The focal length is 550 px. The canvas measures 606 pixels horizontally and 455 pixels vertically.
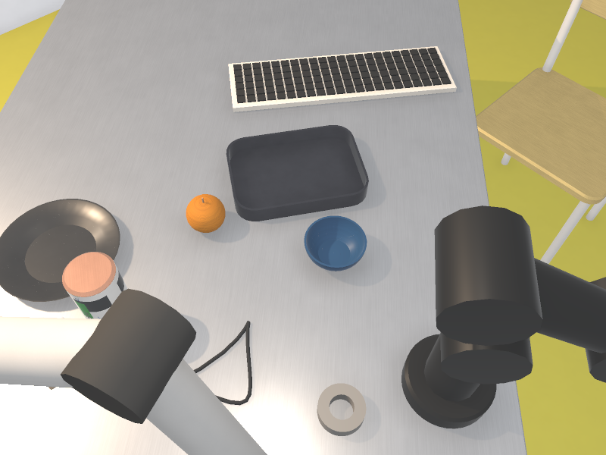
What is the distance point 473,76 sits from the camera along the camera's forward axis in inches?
99.44

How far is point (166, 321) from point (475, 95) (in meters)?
2.36

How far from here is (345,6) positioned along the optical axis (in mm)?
1240

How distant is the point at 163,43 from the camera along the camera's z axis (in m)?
1.16

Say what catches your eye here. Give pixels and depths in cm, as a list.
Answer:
- keyboard (338, 78): 106.9 cm
- can (93, 283): 67.8 cm
- tray (296, 173): 94.4 cm
- bowl (335, 243): 85.9 cm

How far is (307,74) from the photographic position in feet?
3.52

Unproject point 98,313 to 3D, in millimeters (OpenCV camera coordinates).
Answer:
(-265, 111, 709)

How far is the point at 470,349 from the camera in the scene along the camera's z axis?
528 millimetres

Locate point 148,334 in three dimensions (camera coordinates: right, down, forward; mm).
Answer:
(-94, 66, 336)

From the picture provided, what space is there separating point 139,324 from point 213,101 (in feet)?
2.56

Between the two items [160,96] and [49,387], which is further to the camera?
[160,96]

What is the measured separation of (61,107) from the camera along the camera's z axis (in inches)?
40.89

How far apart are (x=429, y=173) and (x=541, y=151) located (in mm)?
838

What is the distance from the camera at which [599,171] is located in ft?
5.18

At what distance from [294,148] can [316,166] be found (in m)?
0.06

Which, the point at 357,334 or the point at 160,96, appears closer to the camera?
the point at 357,334

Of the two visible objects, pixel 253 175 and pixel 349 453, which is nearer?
pixel 349 453

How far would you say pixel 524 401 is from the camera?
64.98 inches
